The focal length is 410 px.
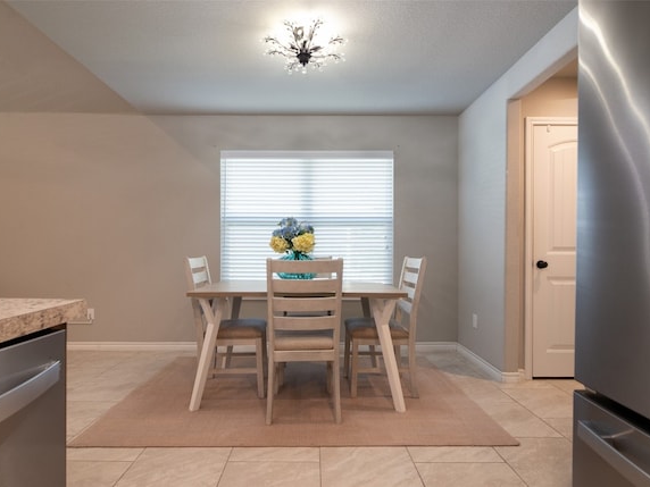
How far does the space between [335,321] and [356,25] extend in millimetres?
1808

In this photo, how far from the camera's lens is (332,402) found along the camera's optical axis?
8.98 feet

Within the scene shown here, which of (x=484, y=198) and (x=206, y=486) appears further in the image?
(x=484, y=198)

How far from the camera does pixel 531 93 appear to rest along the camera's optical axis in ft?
11.1

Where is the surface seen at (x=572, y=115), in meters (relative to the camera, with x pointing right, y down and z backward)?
(2.01, -1.04, -3.39)

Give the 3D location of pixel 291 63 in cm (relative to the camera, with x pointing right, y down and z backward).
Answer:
(-25, -133, -298)

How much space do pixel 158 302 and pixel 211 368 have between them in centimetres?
135

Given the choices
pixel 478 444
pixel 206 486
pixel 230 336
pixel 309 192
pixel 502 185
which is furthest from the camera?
pixel 309 192

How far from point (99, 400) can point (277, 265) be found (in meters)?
1.66

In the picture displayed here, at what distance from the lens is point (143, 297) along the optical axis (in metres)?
4.13

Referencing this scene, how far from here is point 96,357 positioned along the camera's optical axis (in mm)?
3856

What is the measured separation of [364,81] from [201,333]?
2357 millimetres

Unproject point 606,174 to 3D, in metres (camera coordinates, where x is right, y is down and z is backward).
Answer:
(0.58, -0.14, -0.87)

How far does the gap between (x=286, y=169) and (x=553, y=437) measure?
3.16 meters

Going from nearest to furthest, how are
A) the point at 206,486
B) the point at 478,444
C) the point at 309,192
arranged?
the point at 206,486, the point at 478,444, the point at 309,192

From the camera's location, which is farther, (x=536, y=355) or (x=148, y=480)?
(x=536, y=355)

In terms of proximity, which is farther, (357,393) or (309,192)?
(309,192)

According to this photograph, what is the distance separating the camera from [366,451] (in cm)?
210

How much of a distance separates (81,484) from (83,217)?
10.0 ft

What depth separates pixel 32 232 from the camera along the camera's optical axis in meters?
4.08

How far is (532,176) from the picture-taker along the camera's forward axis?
10.9 feet

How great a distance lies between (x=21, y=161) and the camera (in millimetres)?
4071

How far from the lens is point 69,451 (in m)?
2.06
